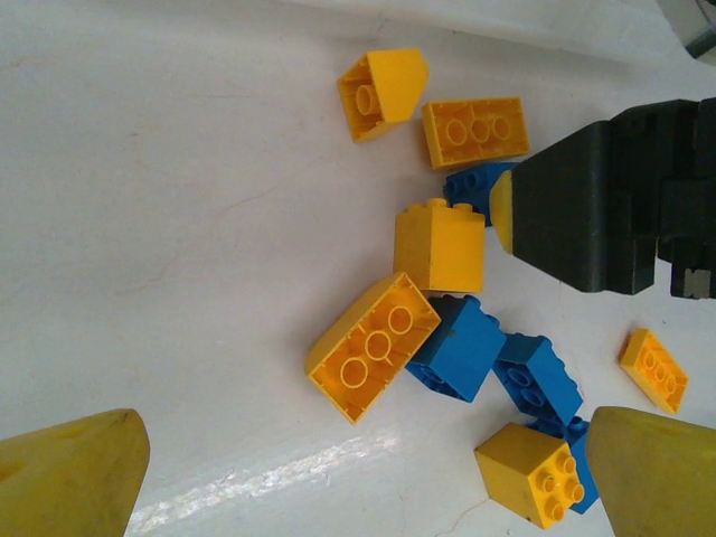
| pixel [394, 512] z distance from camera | 21.9 cm |
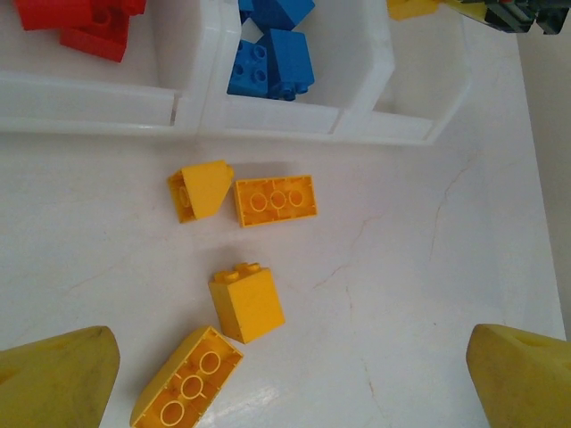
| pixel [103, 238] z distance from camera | 20.4 cm |
